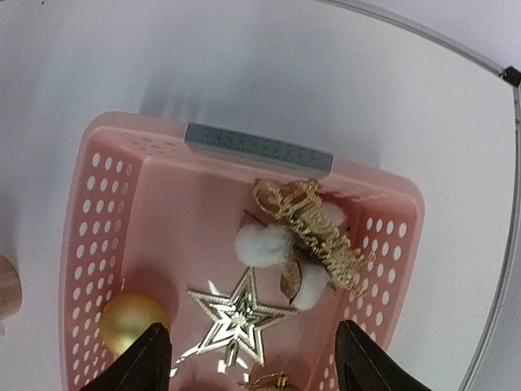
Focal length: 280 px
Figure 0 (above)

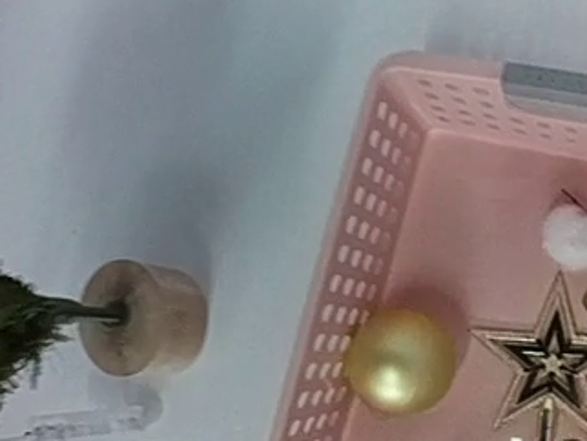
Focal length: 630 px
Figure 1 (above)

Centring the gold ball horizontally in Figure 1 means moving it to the left.
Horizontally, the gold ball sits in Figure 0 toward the left.
